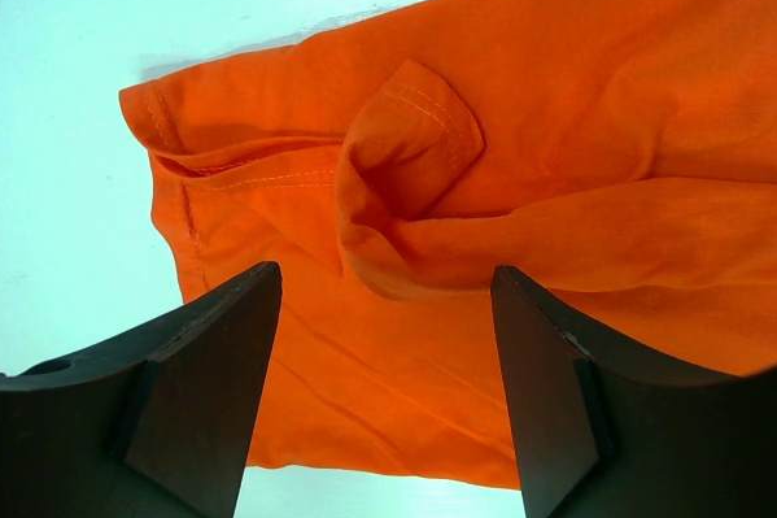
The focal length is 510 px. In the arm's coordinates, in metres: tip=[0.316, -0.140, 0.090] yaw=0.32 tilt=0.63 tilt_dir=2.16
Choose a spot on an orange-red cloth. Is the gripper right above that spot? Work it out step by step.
Orange-red cloth: at (596, 123)
Going straight down, the gripper lands at: (413, 225)
Error right in the image ≈ 0.066 m
Error up in the image ≈ 0.039 m
Image right, in the arm's axes = (cos(yaw), sin(yaw)) = (cos(0.32), sin(0.32)) = (0.949, 0.315)
Image up, in the arm's axes = (-sin(yaw), cos(yaw)) = (-0.315, 0.949)
Move = error right × image right + error up × image up = 0.066 × (0.949, 0.315) + 0.039 × (-0.315, 0.949) = (0.050, 0.058) m
Target = tip + move = (0.316, -0.140) + (0.050, 0.058) = (0.366, -0.082) m
Length of the move = √(0.050² + 0.058²) = 0.077 m
Lined up (within 0.02 m)? 0.077 ≥ 0.02, so no
